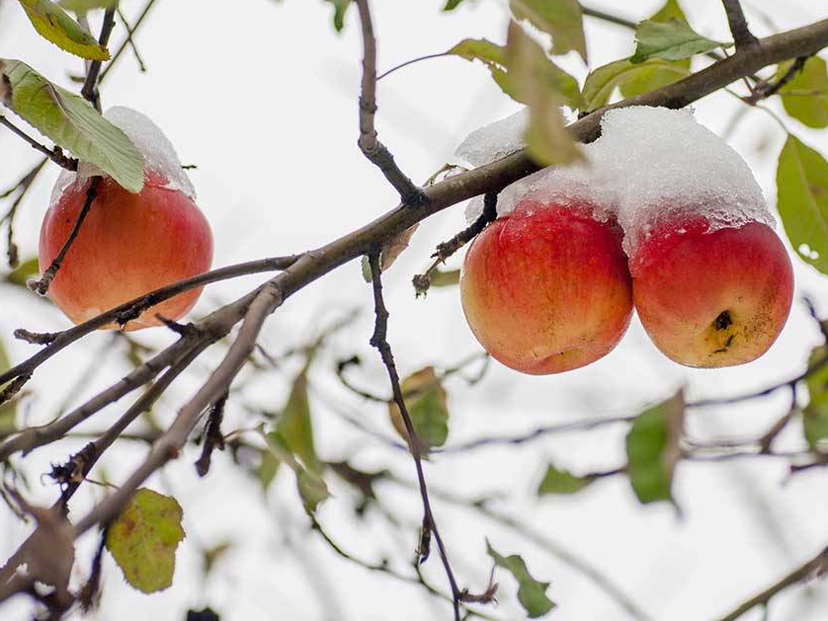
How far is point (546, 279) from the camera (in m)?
1.530
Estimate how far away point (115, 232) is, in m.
1.568
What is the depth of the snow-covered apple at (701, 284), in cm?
151.7
